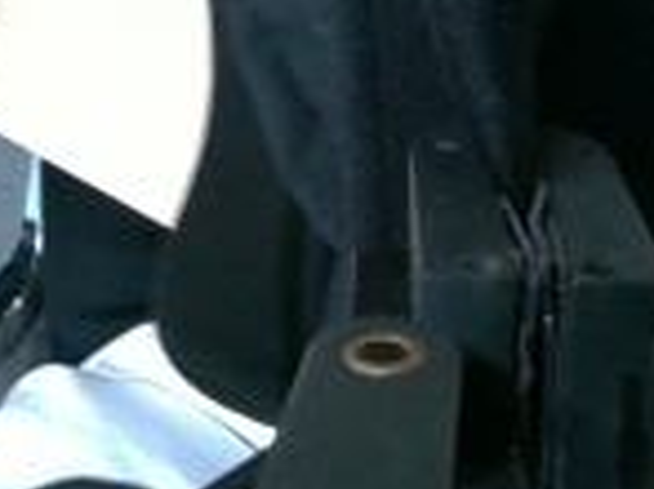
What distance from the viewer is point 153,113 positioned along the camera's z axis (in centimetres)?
41.4

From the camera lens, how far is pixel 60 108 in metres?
0.463

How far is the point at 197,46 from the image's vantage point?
387mm

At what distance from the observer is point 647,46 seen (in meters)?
0.123

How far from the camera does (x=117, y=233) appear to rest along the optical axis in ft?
1.785

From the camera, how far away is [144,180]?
42.5 cm

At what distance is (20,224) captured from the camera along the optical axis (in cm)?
190.9

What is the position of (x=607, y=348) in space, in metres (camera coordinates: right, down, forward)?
(0.023, 0.008, 0.079)

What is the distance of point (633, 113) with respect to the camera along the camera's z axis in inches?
4.99

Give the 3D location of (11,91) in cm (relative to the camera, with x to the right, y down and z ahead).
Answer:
(-15.5, -7.7, 49.0)

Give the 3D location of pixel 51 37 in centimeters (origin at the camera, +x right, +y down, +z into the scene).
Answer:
(-12.9, -9.8, 46.1)

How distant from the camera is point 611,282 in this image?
3.02 inches
